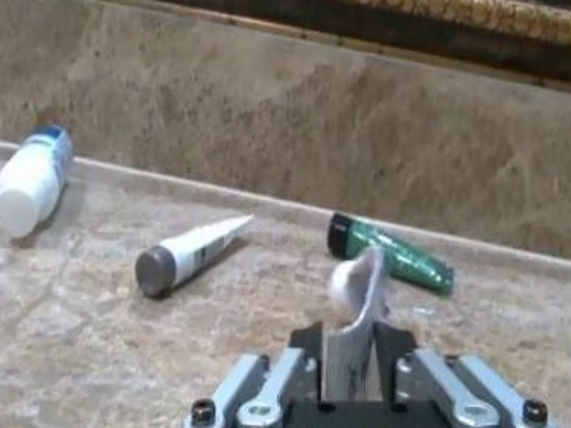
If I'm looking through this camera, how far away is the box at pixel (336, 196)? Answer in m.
Not in the image.

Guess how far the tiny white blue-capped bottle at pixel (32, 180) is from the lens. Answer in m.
Around 0.346 meters.

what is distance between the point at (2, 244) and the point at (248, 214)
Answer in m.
Around 0.194 meters.

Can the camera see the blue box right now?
No.

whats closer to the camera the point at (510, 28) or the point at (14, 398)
The point at (14, 398).

